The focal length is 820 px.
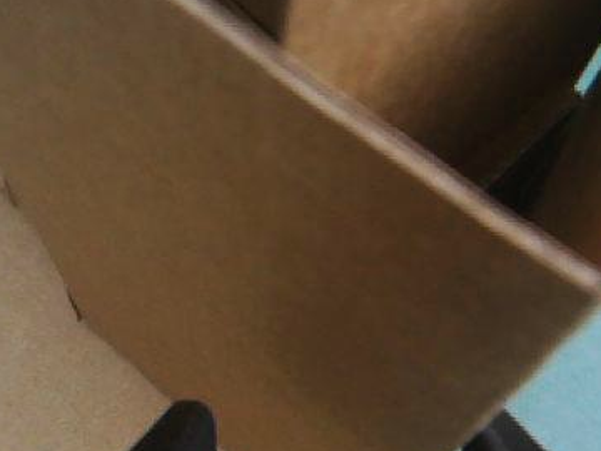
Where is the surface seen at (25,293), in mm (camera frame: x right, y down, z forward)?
(-81, 20, 247)

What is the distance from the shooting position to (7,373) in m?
0.238

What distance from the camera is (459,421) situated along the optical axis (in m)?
0.096

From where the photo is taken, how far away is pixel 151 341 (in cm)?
17.9

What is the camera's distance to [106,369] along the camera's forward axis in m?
0.238

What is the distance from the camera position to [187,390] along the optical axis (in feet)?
0.633

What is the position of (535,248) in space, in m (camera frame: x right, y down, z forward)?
(0.018, 0.002, 0.063)

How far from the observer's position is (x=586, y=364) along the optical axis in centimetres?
24.0

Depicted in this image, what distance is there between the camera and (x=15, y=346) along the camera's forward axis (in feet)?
0.790

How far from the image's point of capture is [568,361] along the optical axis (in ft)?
0.790

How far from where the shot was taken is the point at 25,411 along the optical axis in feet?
0.767

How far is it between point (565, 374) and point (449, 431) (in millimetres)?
152

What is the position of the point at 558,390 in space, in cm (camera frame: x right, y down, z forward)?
(7.5, 4.8, 23.7)
